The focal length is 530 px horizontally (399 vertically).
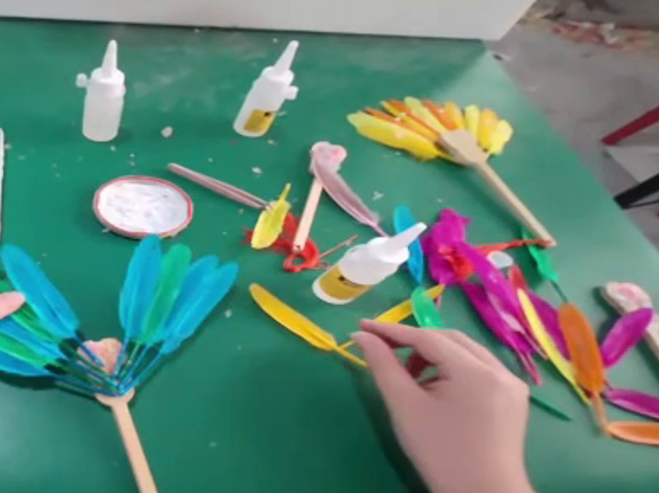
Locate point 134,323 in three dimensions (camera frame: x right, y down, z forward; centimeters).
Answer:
(-10.6, 5.9, 29.2)

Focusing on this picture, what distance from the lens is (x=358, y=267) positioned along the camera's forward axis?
0.348 m

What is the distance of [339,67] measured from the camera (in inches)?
23.80

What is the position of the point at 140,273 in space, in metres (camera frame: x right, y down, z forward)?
(-0.107, 0.020, 0.306)

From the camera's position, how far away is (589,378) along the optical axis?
1.414 feet

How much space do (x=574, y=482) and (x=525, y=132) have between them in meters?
0.401

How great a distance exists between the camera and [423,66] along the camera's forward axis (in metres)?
0.654

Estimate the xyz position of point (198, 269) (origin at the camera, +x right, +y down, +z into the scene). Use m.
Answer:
(-0.077, 0.018, 0.330)

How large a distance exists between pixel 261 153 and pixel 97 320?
0.250m

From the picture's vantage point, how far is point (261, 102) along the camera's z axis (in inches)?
17.93

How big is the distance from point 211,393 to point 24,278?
144mm

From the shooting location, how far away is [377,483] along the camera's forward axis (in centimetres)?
32.3

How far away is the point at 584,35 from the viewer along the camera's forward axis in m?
2.554

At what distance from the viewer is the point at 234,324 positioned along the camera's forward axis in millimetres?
349

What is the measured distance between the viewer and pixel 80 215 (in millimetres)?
356

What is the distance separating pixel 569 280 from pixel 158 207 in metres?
0.315
